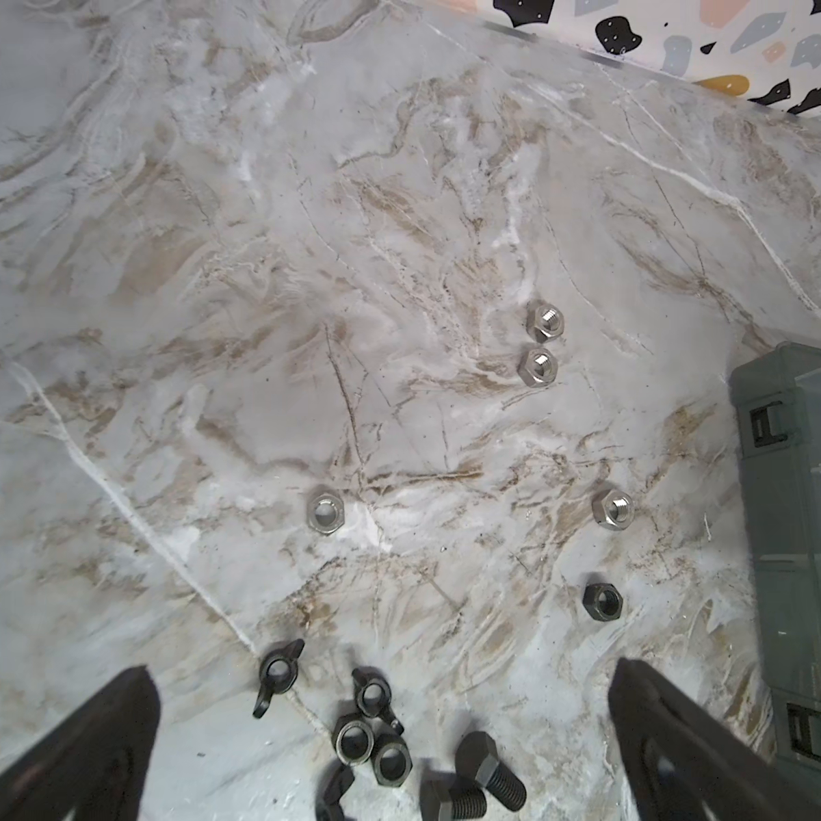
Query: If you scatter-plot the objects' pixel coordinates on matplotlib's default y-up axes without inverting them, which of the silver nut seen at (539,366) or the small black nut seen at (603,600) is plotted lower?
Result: the silver nut
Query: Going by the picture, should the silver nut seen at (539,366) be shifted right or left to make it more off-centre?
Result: right
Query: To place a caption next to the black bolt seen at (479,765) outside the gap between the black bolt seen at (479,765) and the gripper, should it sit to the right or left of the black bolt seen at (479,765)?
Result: right
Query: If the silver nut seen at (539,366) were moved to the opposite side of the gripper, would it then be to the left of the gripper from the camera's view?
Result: yes
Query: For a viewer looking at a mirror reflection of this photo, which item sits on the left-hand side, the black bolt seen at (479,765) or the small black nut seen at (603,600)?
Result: the small black nut
